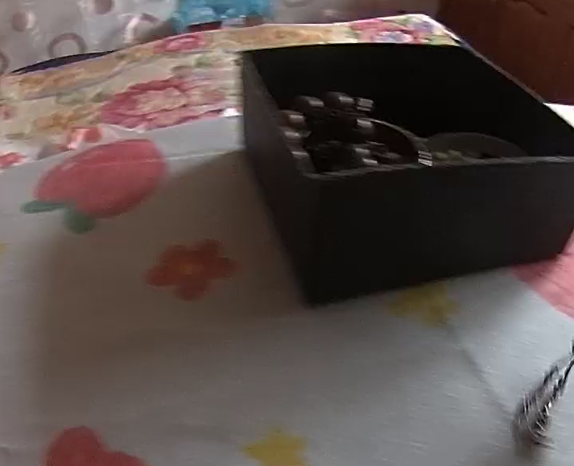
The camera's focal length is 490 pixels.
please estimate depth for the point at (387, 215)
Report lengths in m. 0.159 m
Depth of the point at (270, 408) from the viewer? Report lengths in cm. 14.7 cm
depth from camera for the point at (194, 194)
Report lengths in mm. 238 mm
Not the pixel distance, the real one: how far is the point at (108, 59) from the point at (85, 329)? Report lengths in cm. 123.0 cm
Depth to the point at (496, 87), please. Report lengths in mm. 235 mm
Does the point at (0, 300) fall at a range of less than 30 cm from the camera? yes
